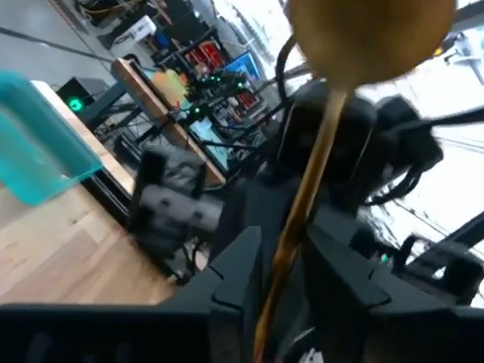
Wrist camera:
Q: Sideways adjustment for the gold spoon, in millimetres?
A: right: 15
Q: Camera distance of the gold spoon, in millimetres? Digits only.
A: 72
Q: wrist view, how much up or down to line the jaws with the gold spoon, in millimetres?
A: up: 61
